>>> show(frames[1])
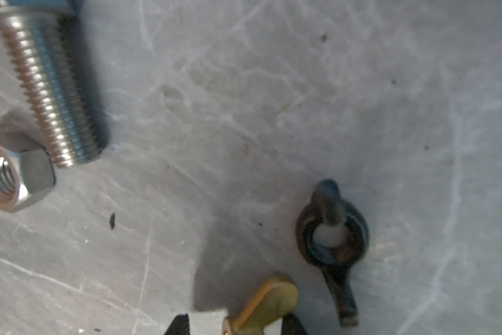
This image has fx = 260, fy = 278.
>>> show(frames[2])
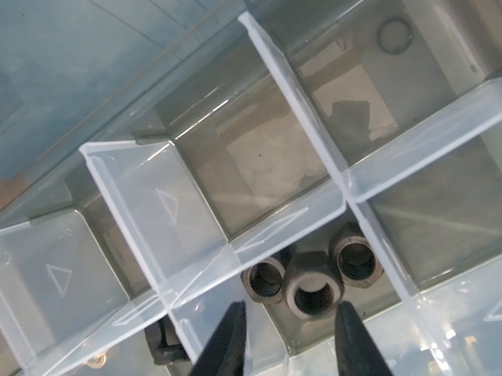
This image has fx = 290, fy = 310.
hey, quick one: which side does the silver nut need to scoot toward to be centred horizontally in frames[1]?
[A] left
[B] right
[B] right
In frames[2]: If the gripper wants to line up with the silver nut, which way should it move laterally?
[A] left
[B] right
[B] right
